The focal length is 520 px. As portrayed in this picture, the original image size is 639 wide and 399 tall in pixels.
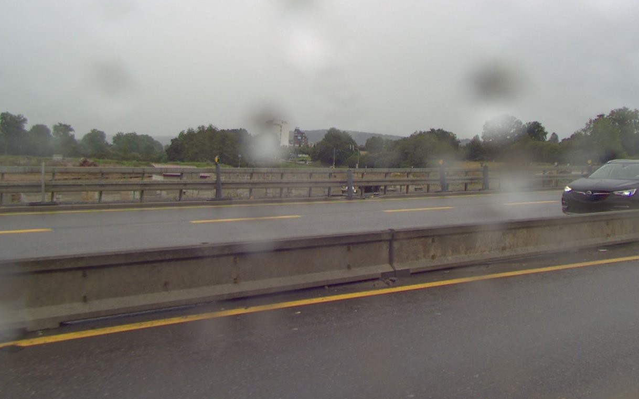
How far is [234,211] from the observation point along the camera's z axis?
13.2 metres

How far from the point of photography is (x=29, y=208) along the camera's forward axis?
44.3 ft

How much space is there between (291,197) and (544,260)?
1093 cm

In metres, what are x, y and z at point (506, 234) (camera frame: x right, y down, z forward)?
(2.85, 0.51, 8.08)

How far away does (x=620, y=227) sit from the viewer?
10053 mm

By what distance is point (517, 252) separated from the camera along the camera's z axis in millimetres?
8247

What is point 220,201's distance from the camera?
16.7 metres

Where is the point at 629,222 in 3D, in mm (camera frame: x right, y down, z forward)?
(6418, 428, 11012)

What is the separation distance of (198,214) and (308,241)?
731 centimetres

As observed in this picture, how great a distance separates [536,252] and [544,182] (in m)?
23.6

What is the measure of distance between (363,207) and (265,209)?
286cm

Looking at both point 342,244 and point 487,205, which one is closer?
point 342,244

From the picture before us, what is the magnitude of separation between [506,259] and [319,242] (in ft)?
10.9

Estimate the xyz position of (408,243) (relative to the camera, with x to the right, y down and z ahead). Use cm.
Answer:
(117, 55, 693)

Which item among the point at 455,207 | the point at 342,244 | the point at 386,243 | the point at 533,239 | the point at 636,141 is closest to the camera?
the point at 342,244

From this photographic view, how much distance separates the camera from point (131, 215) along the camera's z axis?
12.0m

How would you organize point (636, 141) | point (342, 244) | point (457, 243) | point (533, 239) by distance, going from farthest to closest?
1. point (636, 141)
2. point (533, 239)
3. point (457, 243)
4. point (342, 244)

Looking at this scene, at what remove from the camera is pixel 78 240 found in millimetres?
8586

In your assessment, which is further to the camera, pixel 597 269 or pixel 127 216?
pixel 127 216

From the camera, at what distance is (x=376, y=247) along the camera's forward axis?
662 cm

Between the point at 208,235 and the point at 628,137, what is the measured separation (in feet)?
32.2

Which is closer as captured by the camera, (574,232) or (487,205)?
(574,232)

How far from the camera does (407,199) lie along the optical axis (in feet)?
58.1
